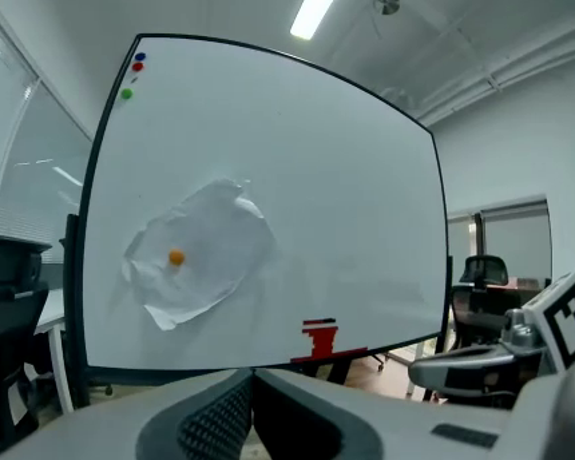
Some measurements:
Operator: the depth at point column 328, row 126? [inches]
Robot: 22.8 inches
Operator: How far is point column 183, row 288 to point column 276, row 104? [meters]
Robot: 0.509 meters
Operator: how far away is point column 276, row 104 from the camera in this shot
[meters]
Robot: 0.517 meters
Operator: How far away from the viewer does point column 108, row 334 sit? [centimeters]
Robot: 25.9 centimeters
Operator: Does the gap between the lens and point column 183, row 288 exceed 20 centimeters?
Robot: Yes
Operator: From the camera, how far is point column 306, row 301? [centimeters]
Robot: 45.1 centimeters
